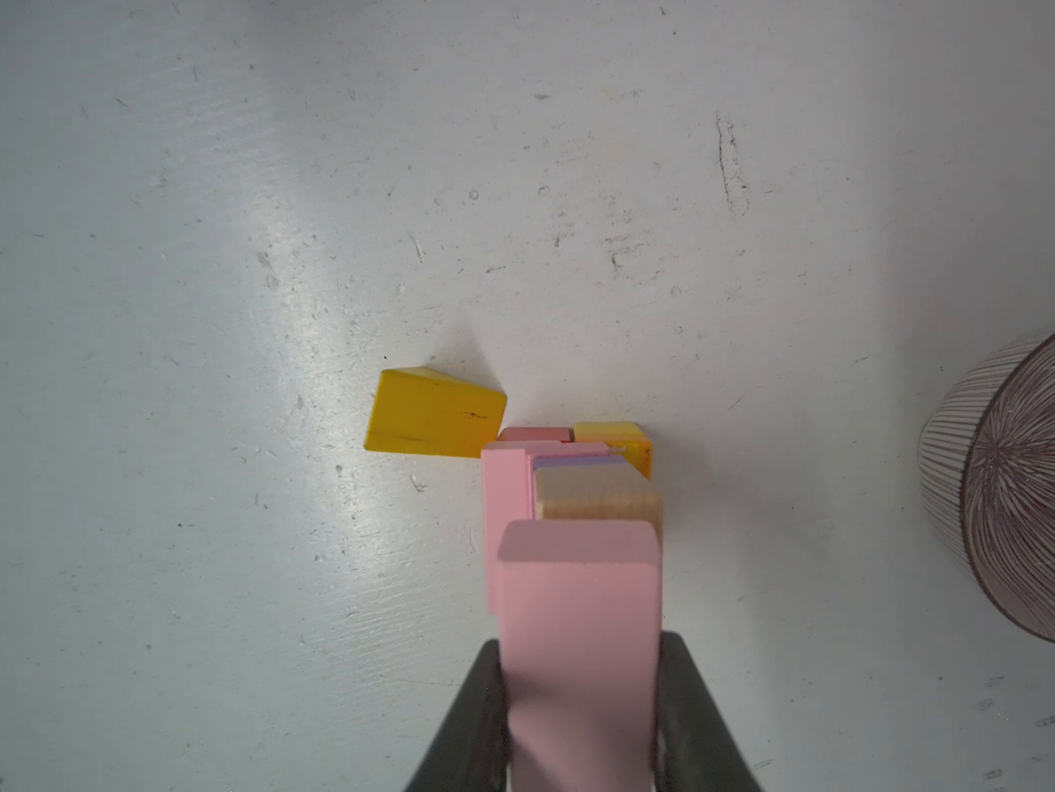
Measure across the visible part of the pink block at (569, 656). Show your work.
Real size ≈ 2.9 cm
Edge pixels: (500, 656), (657, 656)
Apparent size = 657 - 500 = 157 px
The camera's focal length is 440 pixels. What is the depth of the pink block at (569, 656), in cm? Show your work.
Depth = focal length · real size / apparent size = 440 · 2.9 / 157 = 8.1 cm
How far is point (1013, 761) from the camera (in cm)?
22.6
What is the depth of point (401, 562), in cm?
20.8
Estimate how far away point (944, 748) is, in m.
0.224
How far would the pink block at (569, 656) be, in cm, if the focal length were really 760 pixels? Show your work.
Depth = focal length · real size / apparent size = 760 · 2.9 / 157 = 14.0 cm
